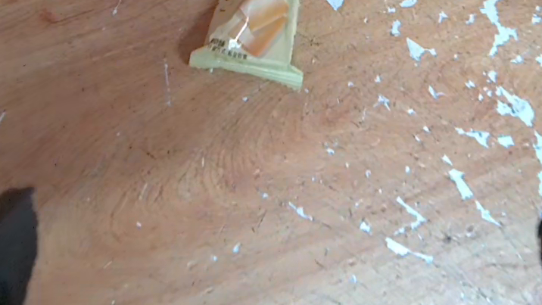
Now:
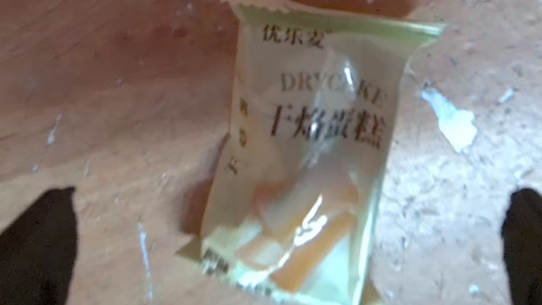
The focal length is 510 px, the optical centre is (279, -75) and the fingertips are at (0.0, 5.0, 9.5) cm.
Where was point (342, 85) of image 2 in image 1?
out of view
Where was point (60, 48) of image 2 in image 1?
out of view
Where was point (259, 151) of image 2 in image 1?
out of view
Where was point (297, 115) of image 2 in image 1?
out of view
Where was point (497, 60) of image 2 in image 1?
out of view
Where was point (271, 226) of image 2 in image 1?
[247, 17]
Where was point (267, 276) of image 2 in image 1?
[243, 48]
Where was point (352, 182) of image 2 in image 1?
[285, 2]
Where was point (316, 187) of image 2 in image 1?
[269, 0]
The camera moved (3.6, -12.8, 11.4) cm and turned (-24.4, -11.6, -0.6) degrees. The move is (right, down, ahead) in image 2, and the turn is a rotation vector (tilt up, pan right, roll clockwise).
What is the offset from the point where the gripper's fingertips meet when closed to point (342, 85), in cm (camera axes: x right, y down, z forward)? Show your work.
Match in image 1: out of view, so can't triangulate
Depth ≈ 11.9 cm
Right of the camera ≈ 1.5 cm
Down from the camera ≈ 3.5 cm
From the fingertips = (right, down, depth) − fingertips = (1.5, 3.5, 11.9) − (0.0, 5.0, 9.5) = (1.5, -1.5, 2.4) cm
Between the fingers? no
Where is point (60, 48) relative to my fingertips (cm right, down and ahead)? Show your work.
Match in image 1: out of view, so can't triangulate
Depth ≈ 14.2 cm
Right of the camera ≈ -6.1 cm
Down from the camera ≈ 3.2 cm
From the fingertips = (right, down, depth) − fingertips = (-6.1, 3.2, 14.2) − (0.0, 5.0, 9.5) = (-6.1, -1.8, 4.7) cm
Between the fingers? no
